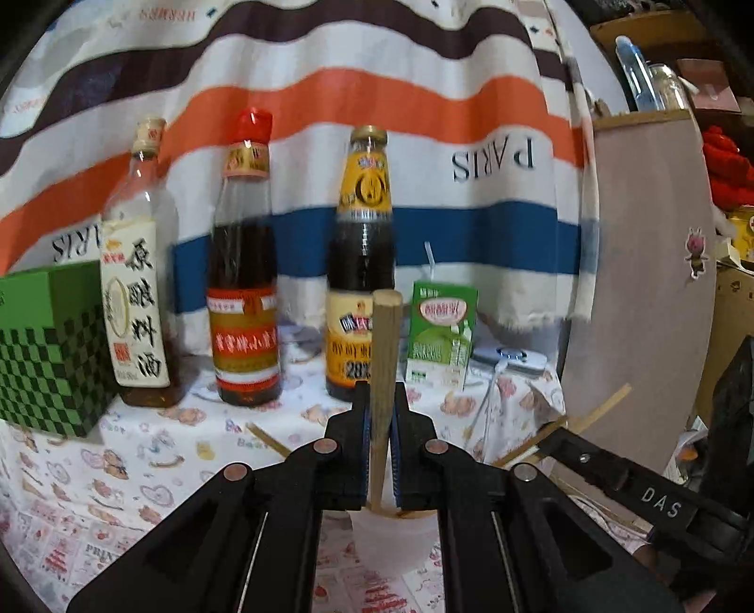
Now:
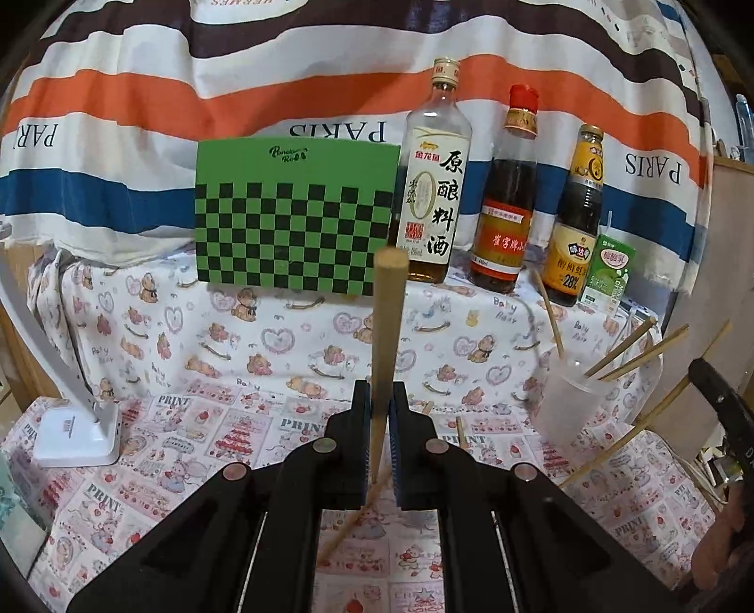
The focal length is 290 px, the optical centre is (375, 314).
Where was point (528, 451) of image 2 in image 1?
[341, 592]
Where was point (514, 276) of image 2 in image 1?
[266, 382]
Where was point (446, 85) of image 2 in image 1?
[142, 154]
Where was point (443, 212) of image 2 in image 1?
[141, 324]
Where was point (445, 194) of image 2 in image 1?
[137, 301]
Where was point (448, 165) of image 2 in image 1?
[134, 263]
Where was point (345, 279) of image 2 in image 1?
[59, 421]
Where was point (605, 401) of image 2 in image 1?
hidden
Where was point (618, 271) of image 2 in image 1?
[453, 328]
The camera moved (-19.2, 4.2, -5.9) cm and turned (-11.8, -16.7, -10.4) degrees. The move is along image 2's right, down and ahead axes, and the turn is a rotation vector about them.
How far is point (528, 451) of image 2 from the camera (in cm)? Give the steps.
Same point in image 1: (341, 592)
Lens distortion: too large to triangulate
Depth ≈ 27.7 cm
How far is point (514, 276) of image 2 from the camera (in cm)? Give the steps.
Same point in image 1: (266, 382)
Lens distortion: too large to triangulate
Depth ≈ 31.0 cm
